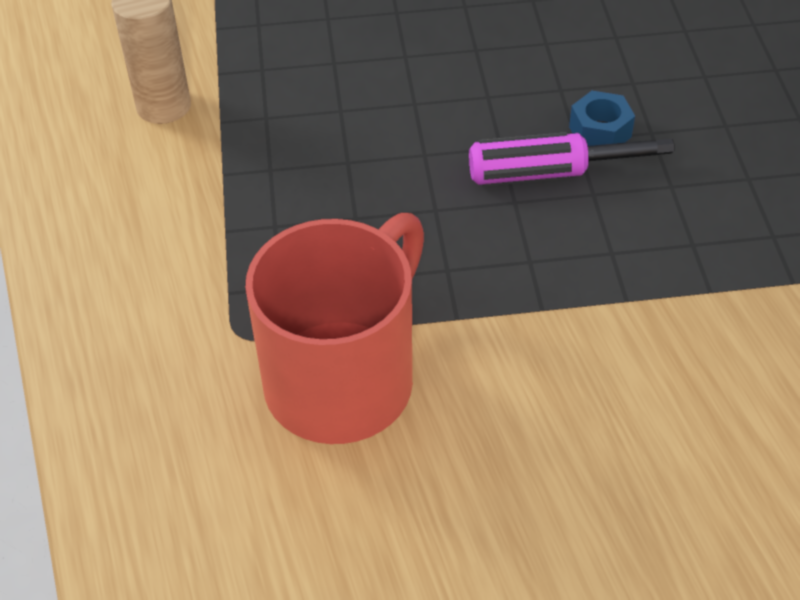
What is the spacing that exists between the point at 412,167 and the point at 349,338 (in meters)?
0.204

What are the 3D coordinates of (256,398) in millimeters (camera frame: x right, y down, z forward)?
(-71, 49, 618)

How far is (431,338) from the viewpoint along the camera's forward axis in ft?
2.101

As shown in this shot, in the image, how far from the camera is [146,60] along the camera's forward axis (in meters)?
0.710

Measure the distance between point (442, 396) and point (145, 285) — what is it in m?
0.174

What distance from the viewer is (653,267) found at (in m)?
0.668

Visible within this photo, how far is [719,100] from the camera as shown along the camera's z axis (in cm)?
75.3

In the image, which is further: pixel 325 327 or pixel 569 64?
pixel 569 64

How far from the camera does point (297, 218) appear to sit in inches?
27.38

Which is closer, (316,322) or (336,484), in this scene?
(336,484)

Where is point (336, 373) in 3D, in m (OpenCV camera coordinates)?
(-0.028, 0.033, 0.556)

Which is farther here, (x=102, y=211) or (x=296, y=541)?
(x=102, y=211)

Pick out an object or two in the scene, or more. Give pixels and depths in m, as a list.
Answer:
- nut [602, 111]: 0.737 m
- mug [336, 302]: 0.630 m

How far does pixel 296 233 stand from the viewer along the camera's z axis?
584mm

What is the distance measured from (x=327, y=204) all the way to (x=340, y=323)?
0.090m

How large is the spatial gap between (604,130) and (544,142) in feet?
0.135

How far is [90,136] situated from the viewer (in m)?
0.742

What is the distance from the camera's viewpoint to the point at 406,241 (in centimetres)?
62.4
